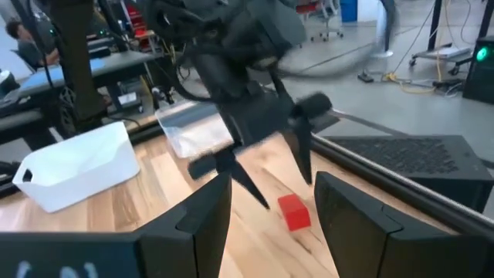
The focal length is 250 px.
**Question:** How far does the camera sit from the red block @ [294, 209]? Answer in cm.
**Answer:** 33.5 centimetres

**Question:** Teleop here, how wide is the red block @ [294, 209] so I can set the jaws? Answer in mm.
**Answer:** 32 millimetres

